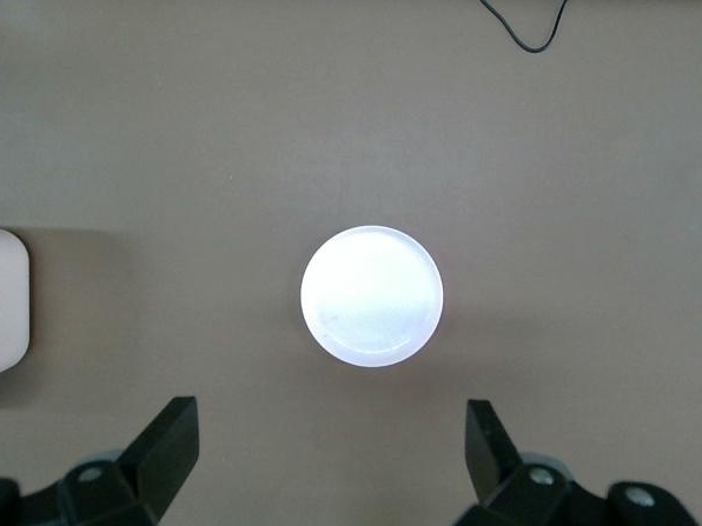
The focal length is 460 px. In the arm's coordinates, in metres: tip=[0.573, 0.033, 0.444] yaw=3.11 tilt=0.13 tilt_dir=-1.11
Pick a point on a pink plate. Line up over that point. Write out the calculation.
Pink plate: pixel (371, 295)
Where the gripper would land: (375, 288)
Offset right in the picture: about -0.006 m
Offset up in the picture: about -0.010 m
Picture right, in the arm's axes = (cos(yaw), sin(yaw)) = (cos(3.11), sin(3.11)) = (-1.000, 0.032)
Picture up, in the arm's axes = (-sin(yaw), cos(yaw)) = (-0.032, -1.000)
Move = offset right * picture right + offset up * picture up = -0.006 * (-1.000, 0.032) + (-0.010) * (-0.032, -1.000) = (0.006, 0.010) m
New position = tip + move = (0.573, 0.033) + (0.006, 0.010) = (0.579, 0.043) m
Distance to move = sqrt(0.006^2 + 0.010^2) = 0.012 m
Lined up already (within 0.02 m)? 0.012 < 0.02, so yes
